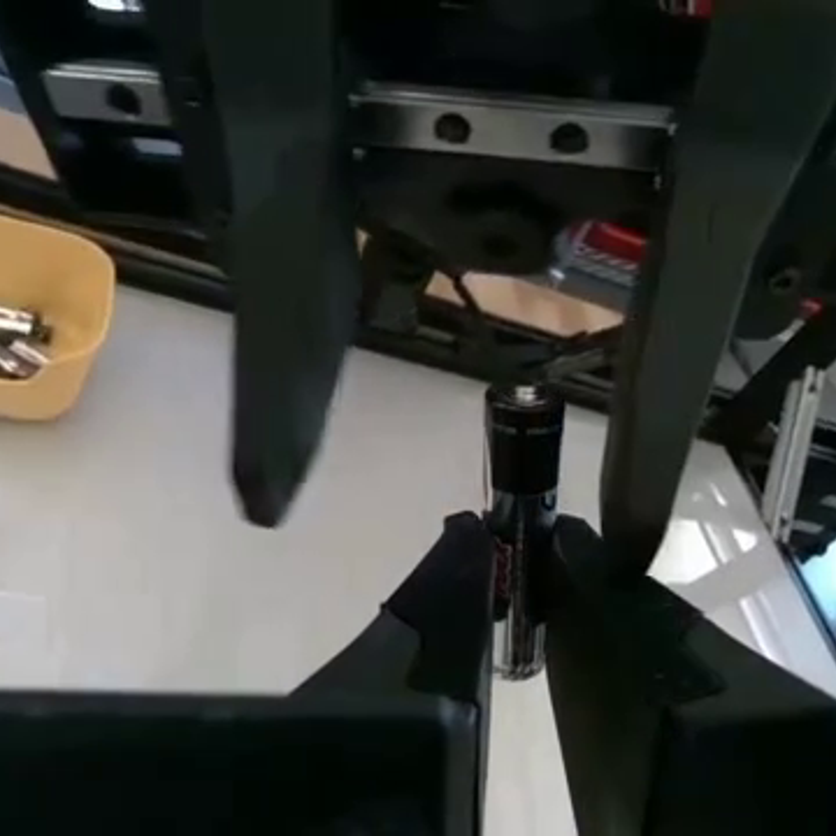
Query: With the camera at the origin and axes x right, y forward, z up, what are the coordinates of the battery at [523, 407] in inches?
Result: (0.5, 3.7, 0.1)
